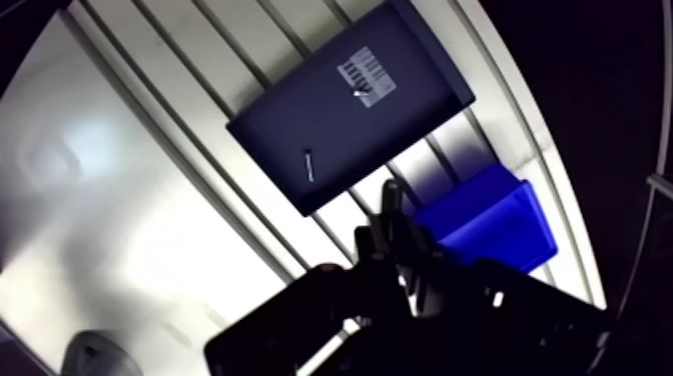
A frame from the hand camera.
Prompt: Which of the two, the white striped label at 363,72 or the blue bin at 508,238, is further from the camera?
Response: The blue bin

